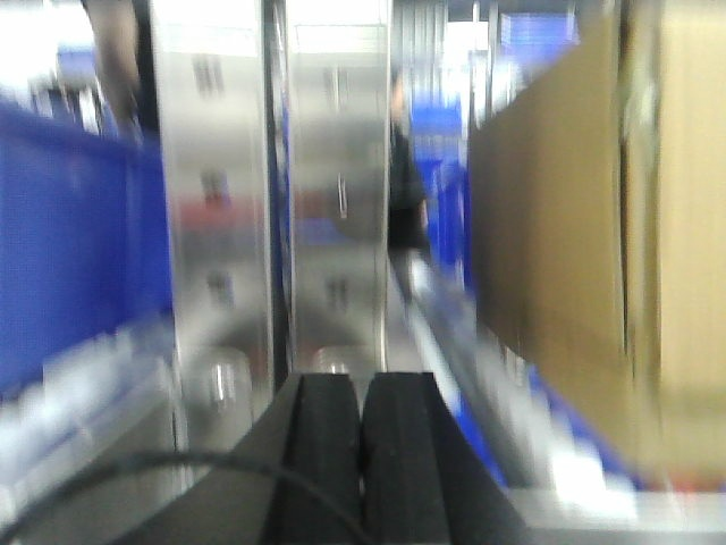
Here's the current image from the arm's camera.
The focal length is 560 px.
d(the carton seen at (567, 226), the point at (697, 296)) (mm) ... 79
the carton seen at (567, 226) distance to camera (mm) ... 305
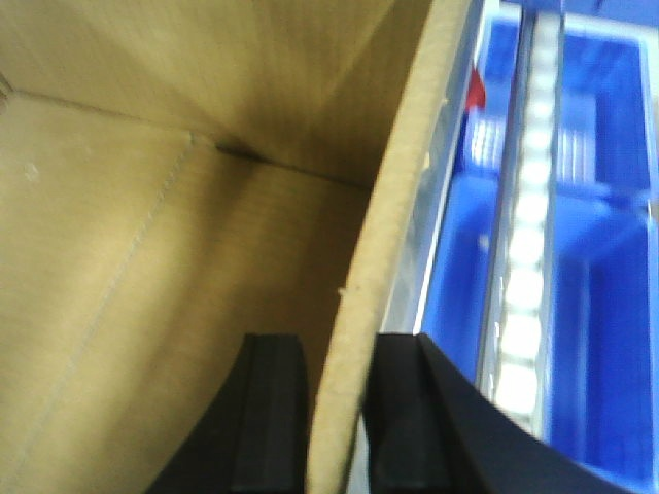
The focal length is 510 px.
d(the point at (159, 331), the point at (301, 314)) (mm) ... 81
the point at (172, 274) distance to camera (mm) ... 307
